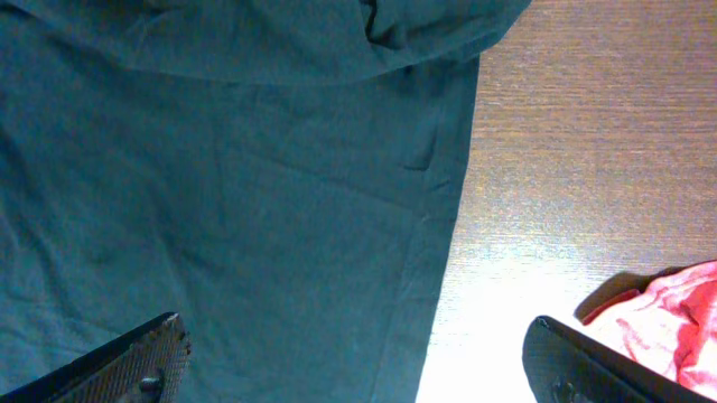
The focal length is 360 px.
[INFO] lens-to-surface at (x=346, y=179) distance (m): 0.284
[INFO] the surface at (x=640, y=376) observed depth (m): 0.062
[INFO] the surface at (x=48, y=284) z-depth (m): 0.314
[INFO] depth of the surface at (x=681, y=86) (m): 0.259
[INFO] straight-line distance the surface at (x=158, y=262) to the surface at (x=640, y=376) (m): 0.325
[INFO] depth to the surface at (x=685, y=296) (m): 0.275
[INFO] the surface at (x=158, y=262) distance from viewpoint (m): 0.304
